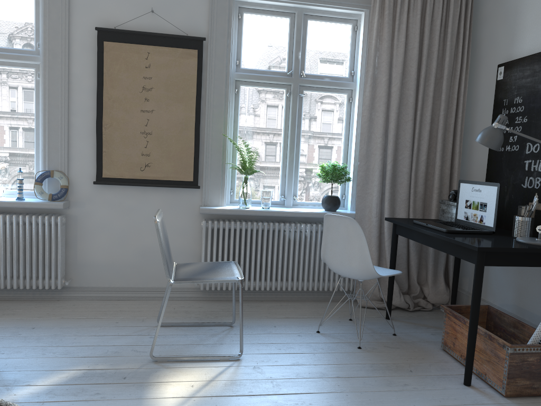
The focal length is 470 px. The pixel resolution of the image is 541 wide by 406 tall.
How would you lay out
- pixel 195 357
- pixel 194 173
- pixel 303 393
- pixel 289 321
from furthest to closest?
pixel 194 173 → pixel 289 321 → pixel 195 357 → pixel 303 393

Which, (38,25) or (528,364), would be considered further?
(38,25)

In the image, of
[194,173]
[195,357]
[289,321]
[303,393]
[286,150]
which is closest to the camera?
[303,393]

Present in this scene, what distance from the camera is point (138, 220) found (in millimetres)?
3628

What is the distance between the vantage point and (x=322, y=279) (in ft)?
12.4

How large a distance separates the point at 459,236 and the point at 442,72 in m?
1.60

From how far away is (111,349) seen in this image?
8.90 feet

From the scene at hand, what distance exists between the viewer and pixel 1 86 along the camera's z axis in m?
3.47

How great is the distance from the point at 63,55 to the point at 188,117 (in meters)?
0.98

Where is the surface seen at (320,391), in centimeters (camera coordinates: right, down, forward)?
(25, 90, 234)

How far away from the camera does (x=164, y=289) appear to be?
371cm

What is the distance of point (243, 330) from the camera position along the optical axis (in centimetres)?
312

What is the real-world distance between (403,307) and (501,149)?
139cm

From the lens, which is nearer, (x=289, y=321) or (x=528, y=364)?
(x=528, y=364)

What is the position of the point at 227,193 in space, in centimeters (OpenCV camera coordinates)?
(-35, -14, 379)

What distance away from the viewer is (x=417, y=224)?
123 inches

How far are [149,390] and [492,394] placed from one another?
174cm

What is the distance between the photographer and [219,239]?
361cm

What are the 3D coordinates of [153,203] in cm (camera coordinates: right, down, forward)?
(-91, -6, 363)

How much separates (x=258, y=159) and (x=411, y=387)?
2116 mm

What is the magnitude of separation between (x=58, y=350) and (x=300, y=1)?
2.96 metres

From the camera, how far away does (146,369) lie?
248 cm

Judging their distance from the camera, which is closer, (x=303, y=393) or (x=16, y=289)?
(x=303, y=393)
